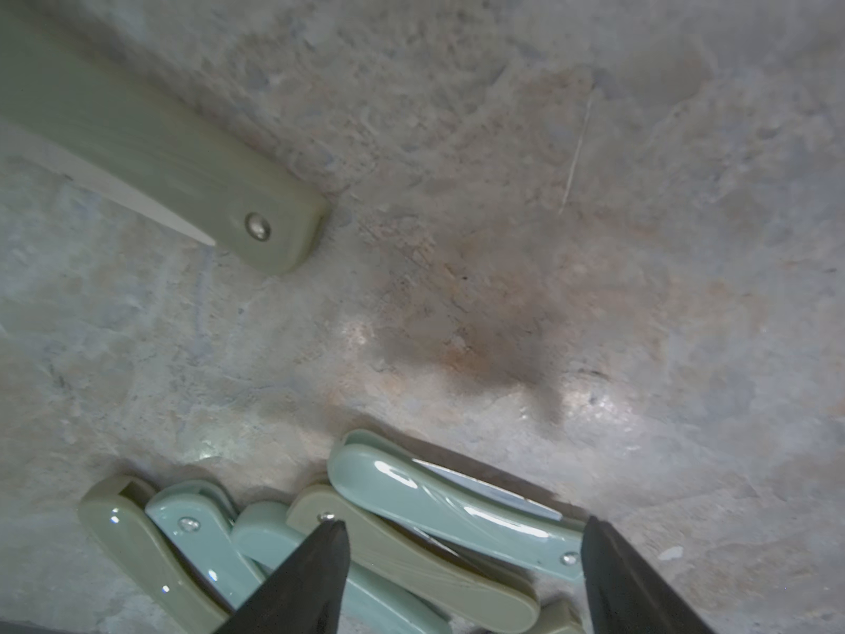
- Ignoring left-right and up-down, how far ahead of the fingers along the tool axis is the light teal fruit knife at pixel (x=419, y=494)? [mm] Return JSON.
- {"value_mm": 12}
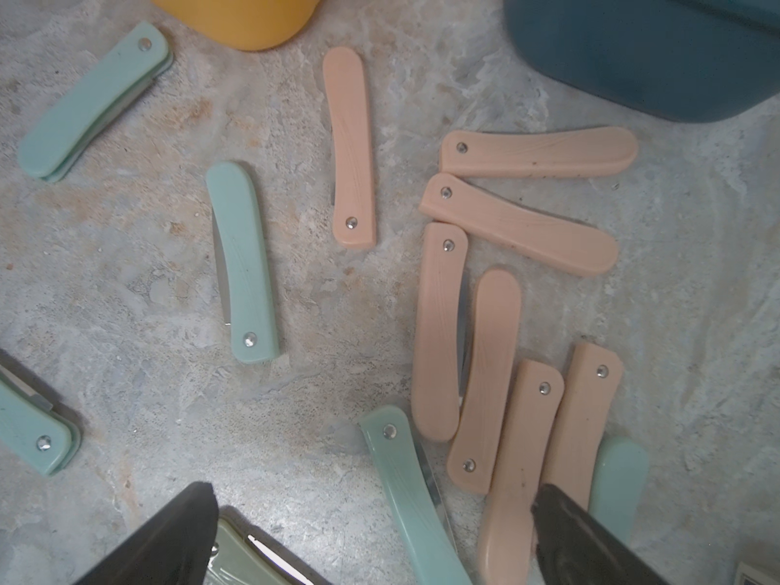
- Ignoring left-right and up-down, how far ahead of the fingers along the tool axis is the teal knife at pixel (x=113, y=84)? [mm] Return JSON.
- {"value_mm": 146}
